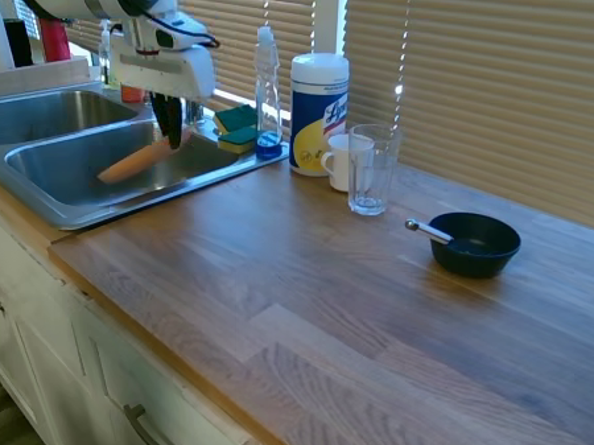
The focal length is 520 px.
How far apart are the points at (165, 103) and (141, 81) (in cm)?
5.1
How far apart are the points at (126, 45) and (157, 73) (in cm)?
7.1
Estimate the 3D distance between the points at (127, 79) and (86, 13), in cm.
18.7
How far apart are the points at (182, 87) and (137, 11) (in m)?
0.142
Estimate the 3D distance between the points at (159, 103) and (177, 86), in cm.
7.2
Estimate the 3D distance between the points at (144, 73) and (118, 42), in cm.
6.4
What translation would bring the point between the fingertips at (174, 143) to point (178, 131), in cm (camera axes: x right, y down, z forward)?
1.0, -1.7, -1.8
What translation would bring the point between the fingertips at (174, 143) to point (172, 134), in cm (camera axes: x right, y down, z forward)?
0.1, -1.0, -2.6
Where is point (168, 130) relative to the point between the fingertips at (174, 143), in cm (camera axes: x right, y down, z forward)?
-0.6, -1.7, -2.5
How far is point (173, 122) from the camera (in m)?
0.864
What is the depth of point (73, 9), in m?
0.673
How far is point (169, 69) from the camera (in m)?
0.792
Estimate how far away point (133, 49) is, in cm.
81.5
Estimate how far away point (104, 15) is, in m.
0.675
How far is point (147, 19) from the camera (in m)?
0.743
